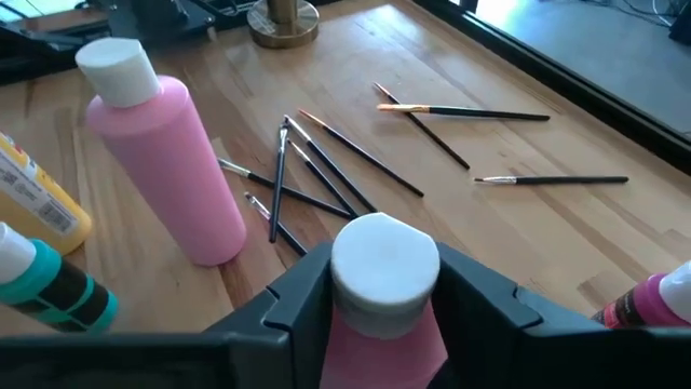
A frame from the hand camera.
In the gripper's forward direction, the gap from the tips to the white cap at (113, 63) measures 65 millimetres.
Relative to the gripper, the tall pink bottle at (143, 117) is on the left.
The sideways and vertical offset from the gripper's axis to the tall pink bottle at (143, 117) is 110 millimetres to the left and 32 millimetres up.
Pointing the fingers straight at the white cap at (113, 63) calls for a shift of 114 millimetres to the left and 56 millimetres up.
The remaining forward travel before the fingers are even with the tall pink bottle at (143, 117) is 72 millimetres.
